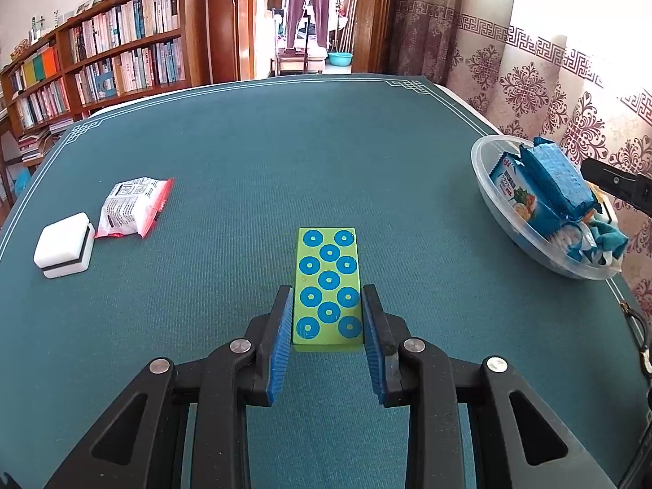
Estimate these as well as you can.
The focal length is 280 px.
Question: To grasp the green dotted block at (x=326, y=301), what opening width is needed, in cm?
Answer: 2.8 cm

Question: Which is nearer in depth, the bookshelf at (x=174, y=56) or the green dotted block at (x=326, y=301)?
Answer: the green dotted block

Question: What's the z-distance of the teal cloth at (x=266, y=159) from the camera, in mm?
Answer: 278 mm

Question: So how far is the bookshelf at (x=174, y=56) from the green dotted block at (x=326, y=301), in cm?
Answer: 130.0 cm

